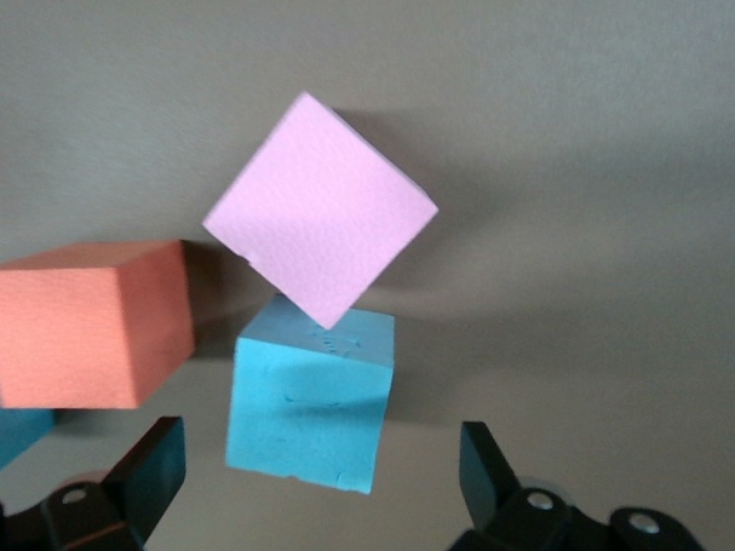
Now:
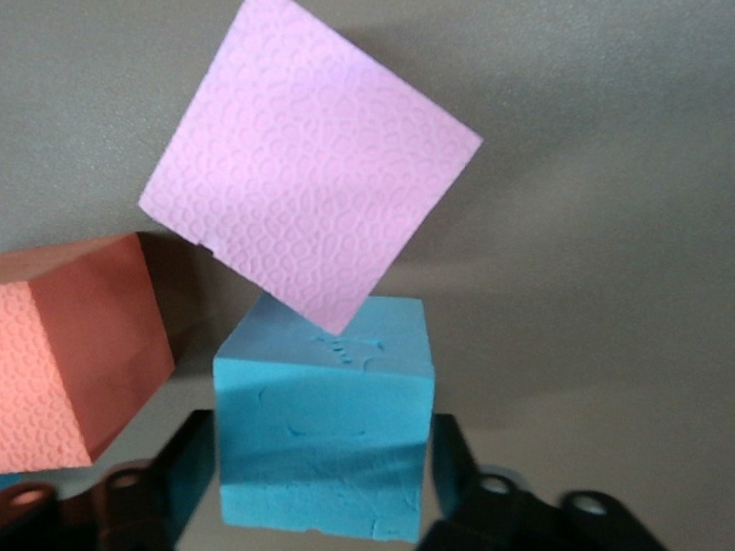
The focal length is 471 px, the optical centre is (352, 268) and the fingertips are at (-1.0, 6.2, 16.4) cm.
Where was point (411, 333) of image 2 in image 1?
[381, 337]
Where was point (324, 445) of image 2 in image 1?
[308, 410]
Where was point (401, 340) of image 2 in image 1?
[373, 341]
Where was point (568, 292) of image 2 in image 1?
[506, 322]
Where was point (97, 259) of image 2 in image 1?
[155, 257]
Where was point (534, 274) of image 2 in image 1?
[481, 305]
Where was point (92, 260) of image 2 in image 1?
[152, 258]
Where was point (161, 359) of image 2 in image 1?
[187, 339]
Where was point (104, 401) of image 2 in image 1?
[149, 363]
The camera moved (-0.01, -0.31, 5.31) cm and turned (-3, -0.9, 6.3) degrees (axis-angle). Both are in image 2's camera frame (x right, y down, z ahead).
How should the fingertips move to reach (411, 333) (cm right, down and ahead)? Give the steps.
Match in image 1: (381, 337)
Lens distortion: small
With the camera's turn undone = (381, 337) rotated by (3, 0.9, -6.3) degrees = (394, 308)
Shift in y = 308 - 333 = -25 px
Pixels from centre = 308 - 268 = 40 px
Depth = (focal length · move down - pixels from centre · move ahead) / shift = (471 · (-0.31) - 40 · 5.31) / (-25) = (-146.01 - 212.4) / (-25) = -358.41 / (-25) = 14.3 cm
Right of the camera = (x - centre x) · depth / focal length = (411 - 352) · 14.3 / 471 = 1.8 cm
Down from the camera = (y - centre y) · depth / focal length = (333 - 268) · 14.3 / 471 = 2.0 cm
Offset = (right, down, depth) - fingertips = (1.8, 2.0, 14.3) - (-1.0, 6.2, 16.4) = (2.8, -4.2, -2.1) cm
Would the fingertips close on that exact spot? no
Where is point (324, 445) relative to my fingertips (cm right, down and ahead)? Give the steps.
Match in image 1: (308, 410)
Lens distortion: small
With the camera's turn undone = (308, 410) rotated by (3, 0.9, -6.3) degrees = (330, 387)
Shift in y = 387 - 445 = -58 px
Pixels from centre = 387 - 268 = 119 px
Depth = (focal length · move down - pixels from centre · move ahead) / shift = (471 · (-0.31) - 119 · 5.31) / (-58) = (-146.01 - 631.89) / (-58) = -777.9 / (-58) = 13.4 cm
Right of the camera = (x - centre x) · depth / focal length = (324 - 352) · 13.4 / 471 = -0.8 cm
Down from the camera = (y - centre y) · depth / focal length = (445 - 268) · 13.4 / 471 = 5.0 cm
Offset = (right, down, depth) - fingertips = (-0.8, 5.0, 13.4) - (-1.0, 6.2, 16.4) = (0.2, -1.2, -3.0) cm
Would the fingertips close on that exact spot? maybe
